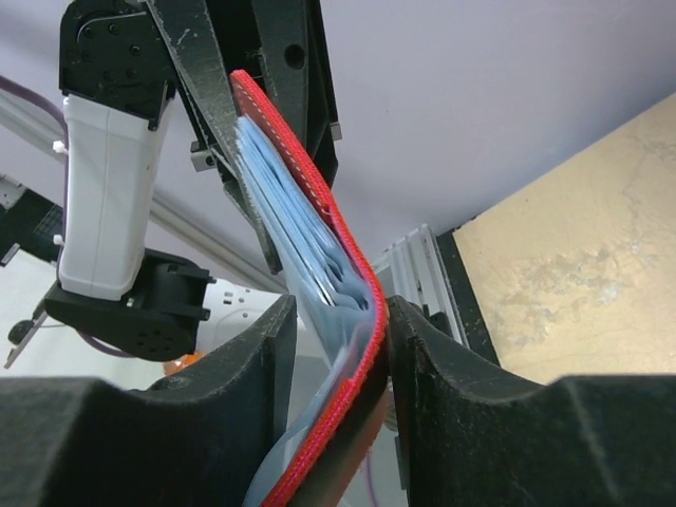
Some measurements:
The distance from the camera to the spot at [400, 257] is 75.0 centimetres.
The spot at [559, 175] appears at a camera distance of 61.1 centimetres.
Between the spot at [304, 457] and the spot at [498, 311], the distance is 51.9 centimetres.
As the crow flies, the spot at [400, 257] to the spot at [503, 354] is 27.9 centimetres.
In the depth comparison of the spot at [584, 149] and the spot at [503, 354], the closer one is the spot at [503, 354].
